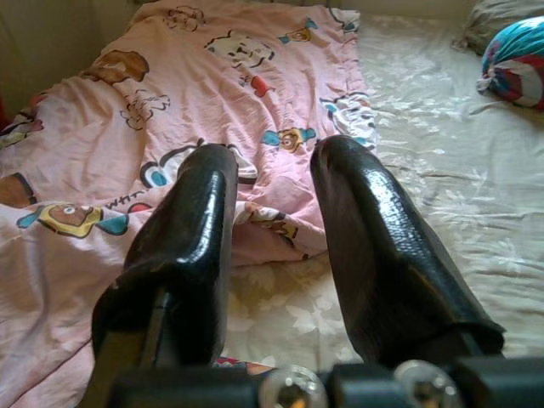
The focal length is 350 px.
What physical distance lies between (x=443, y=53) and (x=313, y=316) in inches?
35.15

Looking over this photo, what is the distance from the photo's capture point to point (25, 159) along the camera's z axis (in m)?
0.521

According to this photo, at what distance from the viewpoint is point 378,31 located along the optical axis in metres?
1.047

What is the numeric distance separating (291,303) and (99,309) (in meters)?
0.366

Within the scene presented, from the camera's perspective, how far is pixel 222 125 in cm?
63.0

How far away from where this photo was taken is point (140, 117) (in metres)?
0.621

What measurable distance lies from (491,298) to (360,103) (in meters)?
0.457

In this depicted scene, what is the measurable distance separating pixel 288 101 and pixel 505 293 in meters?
0.498

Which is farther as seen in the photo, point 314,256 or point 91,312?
point 314,256

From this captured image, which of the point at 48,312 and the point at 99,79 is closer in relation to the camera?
the point at 48,312

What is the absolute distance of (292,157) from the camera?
1.869 feet

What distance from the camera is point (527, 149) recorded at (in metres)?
0.674

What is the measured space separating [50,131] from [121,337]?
631 mm

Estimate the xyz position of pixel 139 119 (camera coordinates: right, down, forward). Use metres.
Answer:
(-0.235, -0.146, 0.620)

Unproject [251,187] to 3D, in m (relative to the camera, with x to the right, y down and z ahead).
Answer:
(-0.027, -0.019, 0.506)

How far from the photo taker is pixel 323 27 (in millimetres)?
960

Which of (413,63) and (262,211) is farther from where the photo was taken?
(413,63)

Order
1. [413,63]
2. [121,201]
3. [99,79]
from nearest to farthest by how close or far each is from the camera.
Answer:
[121,201]
[99,79]
[413,63]

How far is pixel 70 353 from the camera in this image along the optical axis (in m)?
0.342

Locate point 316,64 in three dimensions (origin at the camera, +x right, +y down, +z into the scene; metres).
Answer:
(0.115, -0.333, 0.836)

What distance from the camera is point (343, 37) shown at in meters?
0.940

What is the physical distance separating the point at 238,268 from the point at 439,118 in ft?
1.869

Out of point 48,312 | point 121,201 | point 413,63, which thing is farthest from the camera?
point 413,63
